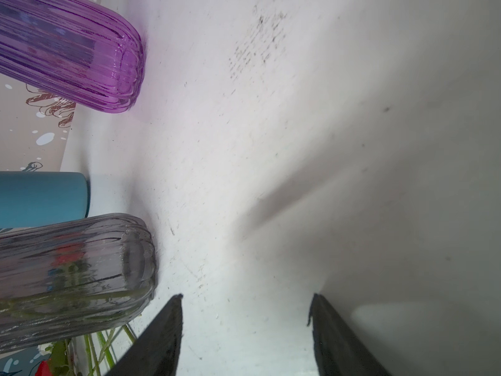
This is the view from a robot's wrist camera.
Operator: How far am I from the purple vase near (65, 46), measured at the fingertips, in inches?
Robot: 11.0
